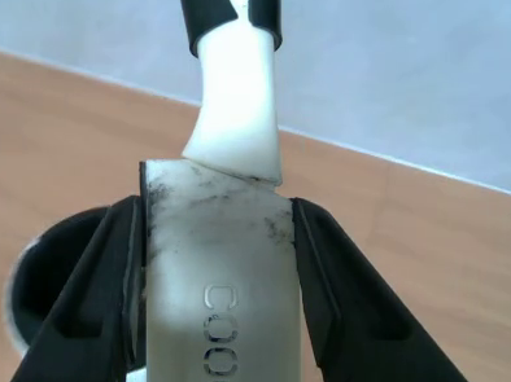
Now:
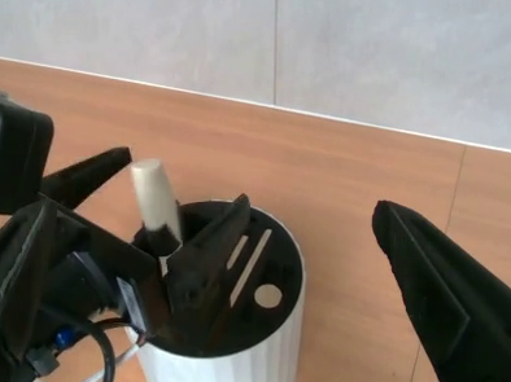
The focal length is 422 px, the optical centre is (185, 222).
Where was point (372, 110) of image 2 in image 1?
[307, 121]
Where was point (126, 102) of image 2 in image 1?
[63, 91]
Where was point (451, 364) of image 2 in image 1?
on the gripper
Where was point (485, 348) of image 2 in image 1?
on the gripper
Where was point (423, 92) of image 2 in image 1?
[355, 107]
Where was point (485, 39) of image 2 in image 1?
[412, 61]
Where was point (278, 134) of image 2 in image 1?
hidden
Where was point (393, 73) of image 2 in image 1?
[328, 85]
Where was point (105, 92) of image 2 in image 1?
[42, 78]
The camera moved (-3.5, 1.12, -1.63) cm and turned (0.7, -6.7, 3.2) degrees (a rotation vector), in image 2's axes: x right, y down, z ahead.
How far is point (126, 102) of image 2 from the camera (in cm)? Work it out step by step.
In image 1: (63, 91)
Lens distortion: small
Corrected for the turn = (63, 91) rotated by (-0.7, 6.7, -3.2) degrees = (109, 106)
Shift in x = 109 − 126 = -17 px
Pixels from centre = 109 − 185 = -76 px
Depth = (focal length × move right − pixels from centre × move ahead) ÷ shift = (422 × (-3.5) − (-76) × (-1.63)) ÷ (-17) = (-1477 − 123.88) ÷ (-17) = -1600.88 ÷ (-17) = 94.2 cm
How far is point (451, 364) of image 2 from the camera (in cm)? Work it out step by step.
In image 1: it moves with the camera, so can't triangulate
Depth by eye ≈ 9.0 cm
